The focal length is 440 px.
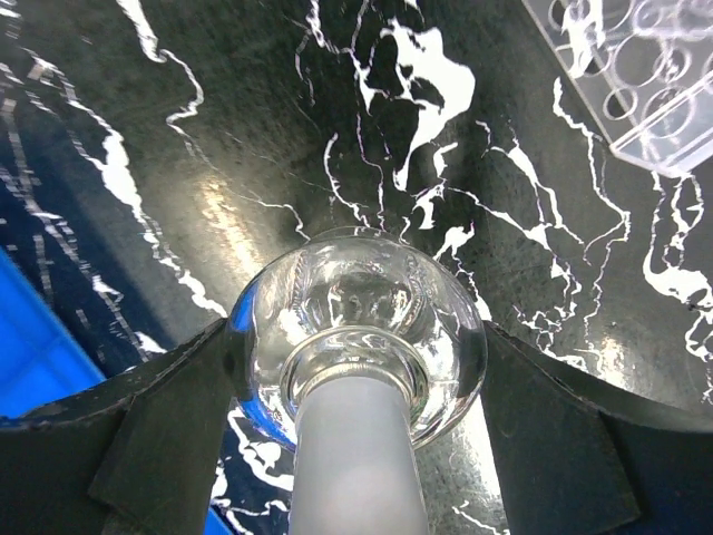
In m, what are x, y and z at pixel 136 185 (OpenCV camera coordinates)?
(-0.089, -0.034, 0.172)

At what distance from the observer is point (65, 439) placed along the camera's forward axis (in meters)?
0.06

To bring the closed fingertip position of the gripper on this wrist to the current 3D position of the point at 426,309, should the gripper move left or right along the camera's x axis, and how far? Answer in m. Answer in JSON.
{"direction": "right", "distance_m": 0.019}

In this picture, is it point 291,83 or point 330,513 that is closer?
point 330,513

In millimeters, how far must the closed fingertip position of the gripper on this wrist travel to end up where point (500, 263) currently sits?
76

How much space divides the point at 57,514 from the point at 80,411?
16 millimetres

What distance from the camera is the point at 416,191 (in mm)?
173

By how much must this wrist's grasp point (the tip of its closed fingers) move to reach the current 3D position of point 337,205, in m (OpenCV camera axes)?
(-0.008, -0.046, 0.027)

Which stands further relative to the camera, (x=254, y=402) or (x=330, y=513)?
(x=254, y=402)

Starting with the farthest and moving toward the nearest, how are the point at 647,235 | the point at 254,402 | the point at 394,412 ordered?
the point at 647,235, the point at 254,402, the point at 394,412

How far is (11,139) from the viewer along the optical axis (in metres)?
0.16

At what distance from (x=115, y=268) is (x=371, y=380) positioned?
0.464 ft

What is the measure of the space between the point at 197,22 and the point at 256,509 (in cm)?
25.1

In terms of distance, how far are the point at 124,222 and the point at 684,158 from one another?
202 millimetres

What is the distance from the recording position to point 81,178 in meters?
0.17

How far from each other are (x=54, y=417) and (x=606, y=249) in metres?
0.20

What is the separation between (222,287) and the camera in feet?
0.63

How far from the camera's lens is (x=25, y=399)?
0.552 feet

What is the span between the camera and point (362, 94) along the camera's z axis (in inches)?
6.21

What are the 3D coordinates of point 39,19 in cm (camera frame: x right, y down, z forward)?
(-10.9, -8.6, 14.7)

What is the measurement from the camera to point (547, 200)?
17.5 cm

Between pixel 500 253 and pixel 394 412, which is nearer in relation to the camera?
pixel 394 412

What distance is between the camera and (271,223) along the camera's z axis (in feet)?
0.59

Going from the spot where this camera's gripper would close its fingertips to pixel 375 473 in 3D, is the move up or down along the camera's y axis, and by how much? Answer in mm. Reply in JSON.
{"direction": "down", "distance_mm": 18}

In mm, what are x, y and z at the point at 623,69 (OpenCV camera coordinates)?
(91, -70, 149)

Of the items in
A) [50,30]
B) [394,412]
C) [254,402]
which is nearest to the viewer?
[394,412]
